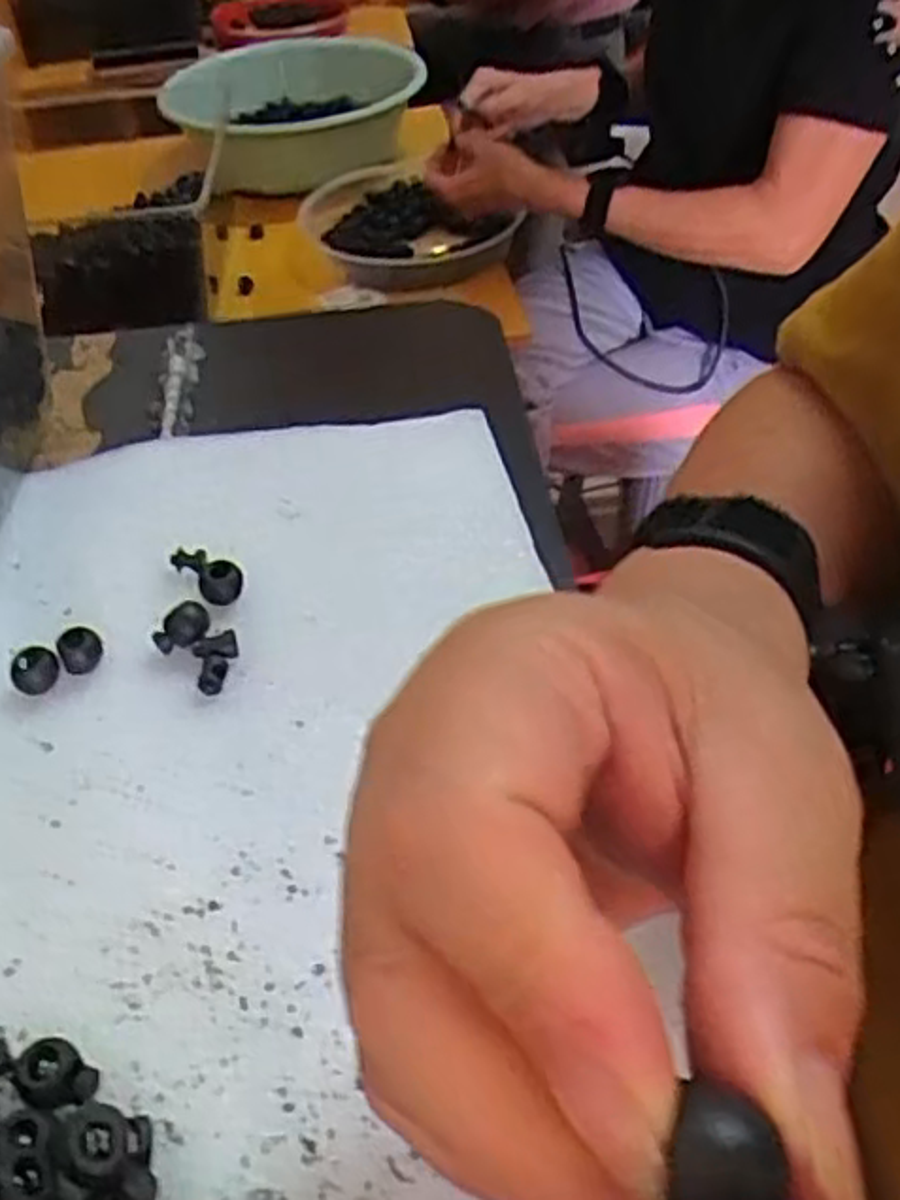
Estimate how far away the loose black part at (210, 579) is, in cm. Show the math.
Endpoints: (180, 547), (234, 603)
Physical size ≈ 2.7 cm
Apparent size = √((234 - 180)² + (603 - 547)²) = 78 px
Focal length ≈ 1060 px
Depth = focal length · physical size / apparent size = 1060 · 2.7 / 78 = 36.7 cm
